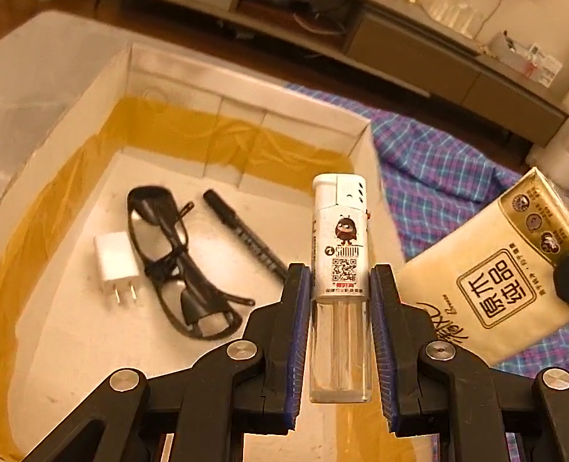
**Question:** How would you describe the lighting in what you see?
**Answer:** The scene has warm, fairly soft indoor lighting.

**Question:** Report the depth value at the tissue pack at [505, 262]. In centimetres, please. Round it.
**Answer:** 12

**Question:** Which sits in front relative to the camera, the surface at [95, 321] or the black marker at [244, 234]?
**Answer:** surface at [95, 321]

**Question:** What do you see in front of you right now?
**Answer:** I see a clear and white lighter between my black gripper fingers, above an open box holding glasses, a black pen and a white plug, with a cream-coloured packet and a plaid cloth to the right.

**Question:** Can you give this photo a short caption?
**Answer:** A gripper holds a lighter over an open box of everyday items.

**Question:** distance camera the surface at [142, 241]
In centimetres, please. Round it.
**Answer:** 30

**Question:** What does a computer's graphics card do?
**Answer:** It processes and renders the images that are shown on the screen.

